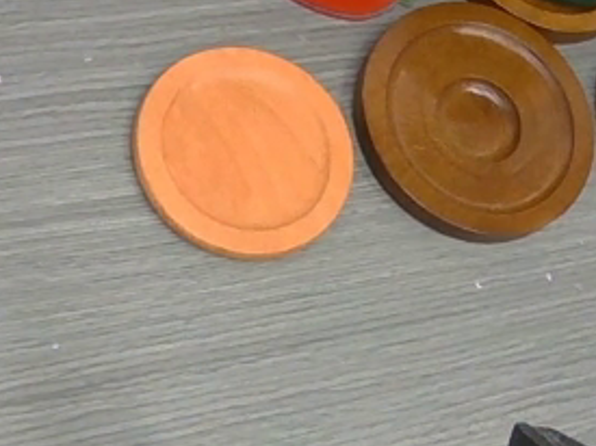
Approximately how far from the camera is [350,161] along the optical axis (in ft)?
1.275

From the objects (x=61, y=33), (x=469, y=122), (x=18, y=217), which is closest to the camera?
(x=18, y=217)

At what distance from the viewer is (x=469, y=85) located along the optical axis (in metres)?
0.419

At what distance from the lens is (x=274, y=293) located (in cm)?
36.6

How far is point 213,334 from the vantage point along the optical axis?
1.158ft

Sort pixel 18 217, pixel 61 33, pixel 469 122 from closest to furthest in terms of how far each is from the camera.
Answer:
pixel 18 217 → pixel 61 33 → pixel 469 122

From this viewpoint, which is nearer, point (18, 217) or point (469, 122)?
point (18, 217)

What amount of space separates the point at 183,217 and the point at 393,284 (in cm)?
9.1

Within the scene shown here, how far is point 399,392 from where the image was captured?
1.206 feet

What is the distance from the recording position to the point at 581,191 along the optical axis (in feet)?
1.403

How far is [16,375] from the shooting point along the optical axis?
1.067 ft

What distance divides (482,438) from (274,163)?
138 mm

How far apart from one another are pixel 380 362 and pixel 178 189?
0.342 feet

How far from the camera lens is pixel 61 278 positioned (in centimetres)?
34.3

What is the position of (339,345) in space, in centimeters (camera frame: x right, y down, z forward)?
(1.6, 4.9, 36.7)

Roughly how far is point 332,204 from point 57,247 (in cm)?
11.0

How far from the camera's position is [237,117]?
38.1 centimetres

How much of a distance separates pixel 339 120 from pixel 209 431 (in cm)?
14.0

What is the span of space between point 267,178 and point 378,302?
0.066 meters

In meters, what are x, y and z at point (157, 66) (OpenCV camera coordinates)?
(-0.058, -0.063, 0.386)

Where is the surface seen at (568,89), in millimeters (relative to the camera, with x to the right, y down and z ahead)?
(120, -58, 431)

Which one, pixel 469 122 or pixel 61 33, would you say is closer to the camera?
pixel 61 33
